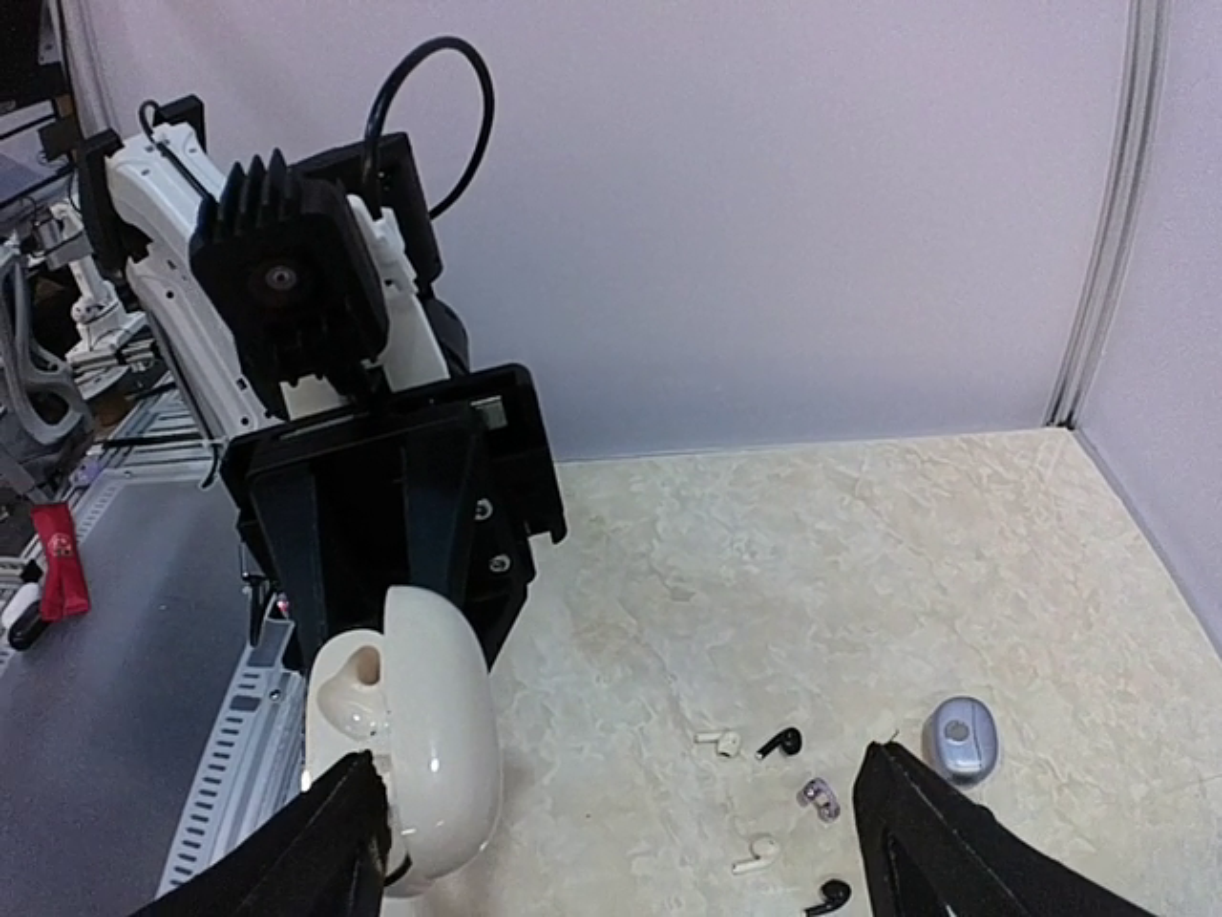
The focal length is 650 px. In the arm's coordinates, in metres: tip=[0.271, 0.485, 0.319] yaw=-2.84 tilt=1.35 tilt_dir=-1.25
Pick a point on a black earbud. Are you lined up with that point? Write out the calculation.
Black earbud: pixel (837, 893)
Spot straight below the gripper: below the image
Offset right in the image ~ 0.106 m
Offset up in the image ~ 0.045 m
Image right, in the arm's axes = (cos(yaw), sin(yaw)) = (cos(-2.84), sin(-2.84)) = (-0.955, -0.297)
Image up, in the arm's axes = (-sin(yaw), cos(yaw)) = (0.297, -0.955)
Move = offset right * image right + offset up * image up = 0.106 * (-0.955, -0.297) + 0.045 * (0.297, -0.955) = (-0.088, -0.074) m
New position = tip + move = (0.271, 0.485) + (-0.088, -0.074) = (0.183, 0.411) m
Distance to move = sqrt((-0.088)**2 + (-0.074)**2) = 0.115 m
Lined up (within 0.02 m)? 0.115 >= 0.02, so no
